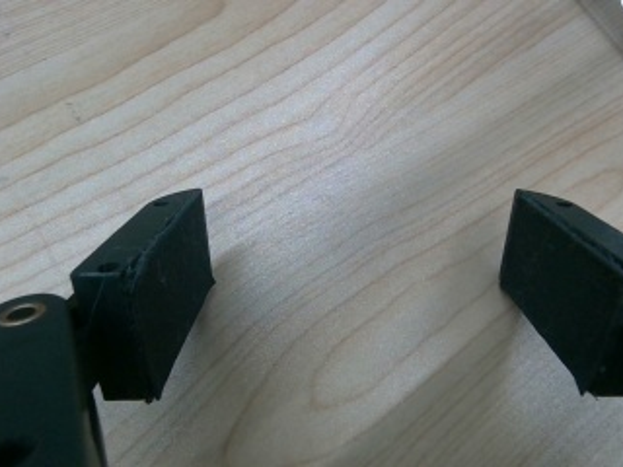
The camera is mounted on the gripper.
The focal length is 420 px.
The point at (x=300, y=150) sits 118 mm from the camera.
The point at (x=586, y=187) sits 112 mm from the camera.
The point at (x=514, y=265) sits 90 mm from the camera.
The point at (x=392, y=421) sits 90 mm from the camera.
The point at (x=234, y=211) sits 111 mm from the camera.
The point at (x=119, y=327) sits 67 mm from the camera.
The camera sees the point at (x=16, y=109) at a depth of 126 mm.
